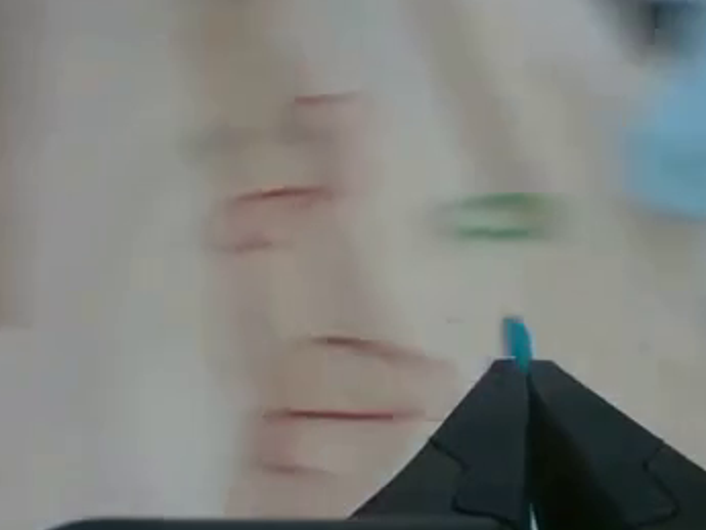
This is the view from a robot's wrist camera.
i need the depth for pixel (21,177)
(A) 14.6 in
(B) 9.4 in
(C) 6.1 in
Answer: (A) 14.6 in
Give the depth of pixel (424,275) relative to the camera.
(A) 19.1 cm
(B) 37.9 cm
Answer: (B) 37.9 cm
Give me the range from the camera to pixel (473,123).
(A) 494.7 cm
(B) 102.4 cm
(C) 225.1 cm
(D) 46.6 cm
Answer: (D) 46.6 cm
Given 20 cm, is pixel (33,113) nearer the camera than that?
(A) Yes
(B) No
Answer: (B) No
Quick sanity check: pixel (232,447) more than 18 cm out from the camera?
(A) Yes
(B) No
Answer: (A) Yes
